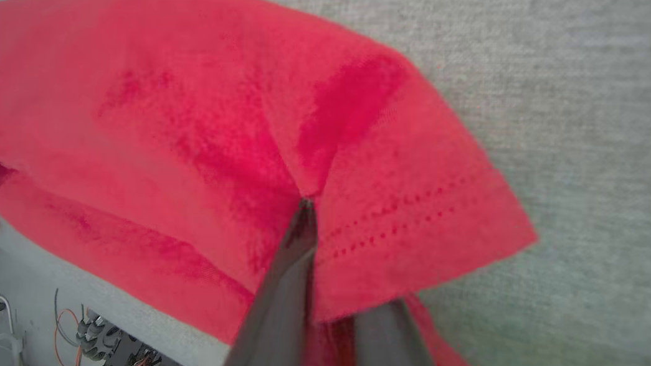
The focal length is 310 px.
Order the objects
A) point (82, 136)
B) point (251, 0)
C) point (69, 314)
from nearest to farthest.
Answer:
point (251, 0), point (82, 136), point (69, 314)

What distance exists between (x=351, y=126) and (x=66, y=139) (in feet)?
0.476

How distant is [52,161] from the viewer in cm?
14.9

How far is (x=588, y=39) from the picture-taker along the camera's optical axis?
66 millimetres

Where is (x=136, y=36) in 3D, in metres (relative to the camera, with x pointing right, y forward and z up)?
(-0.071, 0.110, 0.055)

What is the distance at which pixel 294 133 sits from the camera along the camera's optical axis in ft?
0.285

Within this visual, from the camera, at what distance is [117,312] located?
0.176m

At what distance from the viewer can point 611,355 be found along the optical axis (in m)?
0.075

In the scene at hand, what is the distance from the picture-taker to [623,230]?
0.229 feet

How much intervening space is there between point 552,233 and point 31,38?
239 millimetres

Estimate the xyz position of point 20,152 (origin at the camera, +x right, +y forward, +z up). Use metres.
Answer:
(-0.169, 0.158, 0.017)

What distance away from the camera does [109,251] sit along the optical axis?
0.469ft

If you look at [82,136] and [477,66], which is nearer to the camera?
[477,66]

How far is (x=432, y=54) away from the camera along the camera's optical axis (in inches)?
3.10

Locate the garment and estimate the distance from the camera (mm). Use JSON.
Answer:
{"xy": [168, 136], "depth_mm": 110}

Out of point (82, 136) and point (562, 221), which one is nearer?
point (562, 221)

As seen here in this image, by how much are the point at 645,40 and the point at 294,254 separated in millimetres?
92
